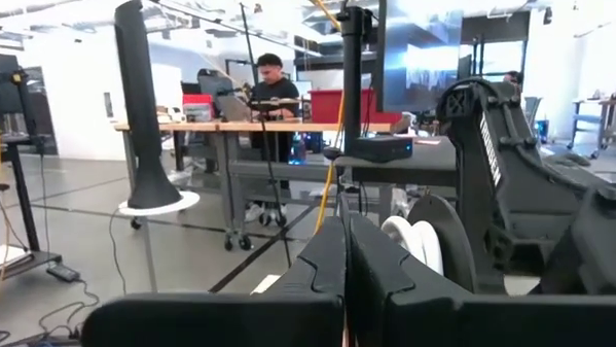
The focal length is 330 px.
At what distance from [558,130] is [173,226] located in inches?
225.95

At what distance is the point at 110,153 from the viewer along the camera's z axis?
5279 millimetres

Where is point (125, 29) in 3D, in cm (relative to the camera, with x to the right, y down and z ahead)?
(-83.6, -66.1, 152.0)

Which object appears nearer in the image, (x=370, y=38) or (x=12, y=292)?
(x=370, y=38)

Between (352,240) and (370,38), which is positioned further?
(370,38)

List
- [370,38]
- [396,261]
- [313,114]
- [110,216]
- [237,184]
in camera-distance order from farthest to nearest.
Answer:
[110,216] → [237,184] → [313,114] → [370,38] → [396,261]

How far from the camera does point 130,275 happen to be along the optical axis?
224.1 cm

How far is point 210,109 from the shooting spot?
109.33 inches

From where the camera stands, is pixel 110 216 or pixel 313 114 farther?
pixel 110 216

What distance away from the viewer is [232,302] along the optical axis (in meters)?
0.04

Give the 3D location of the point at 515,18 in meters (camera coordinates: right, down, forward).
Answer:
(3.208, -2.400, 5.070)

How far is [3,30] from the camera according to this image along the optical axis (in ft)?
15.48

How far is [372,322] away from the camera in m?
0.07

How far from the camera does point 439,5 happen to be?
0.99 metres

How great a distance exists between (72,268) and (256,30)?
4.18 metres

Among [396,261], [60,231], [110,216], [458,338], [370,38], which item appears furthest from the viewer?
[110,216]

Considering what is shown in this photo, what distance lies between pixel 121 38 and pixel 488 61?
5373 mm

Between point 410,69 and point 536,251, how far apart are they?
71.0 cm

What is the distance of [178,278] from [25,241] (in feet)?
4.21

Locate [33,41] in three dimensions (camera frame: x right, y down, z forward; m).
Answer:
(-4.062, -1.947, 4.894)

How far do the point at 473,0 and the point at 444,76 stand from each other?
15.927 ft

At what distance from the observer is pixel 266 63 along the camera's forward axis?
2807 mm

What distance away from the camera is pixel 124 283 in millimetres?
2139
